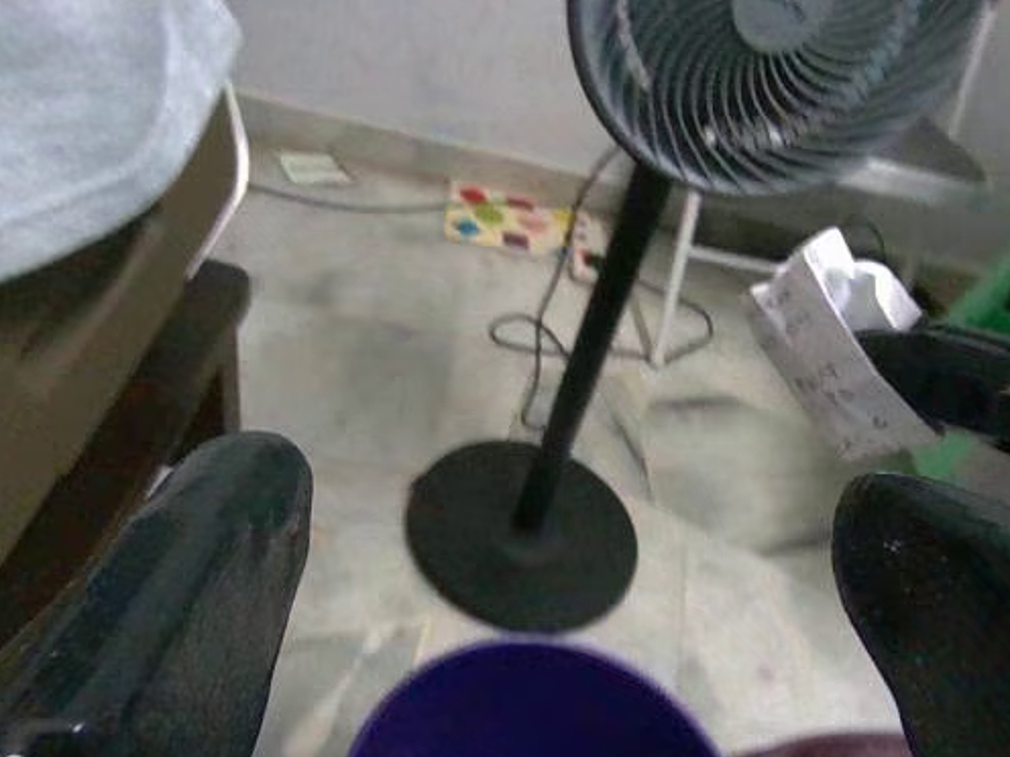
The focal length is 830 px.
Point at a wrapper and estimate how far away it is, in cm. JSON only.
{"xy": [829, 342], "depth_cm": 30.6}
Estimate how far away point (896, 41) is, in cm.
54.6
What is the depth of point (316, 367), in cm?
114.0
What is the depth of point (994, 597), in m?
0.07
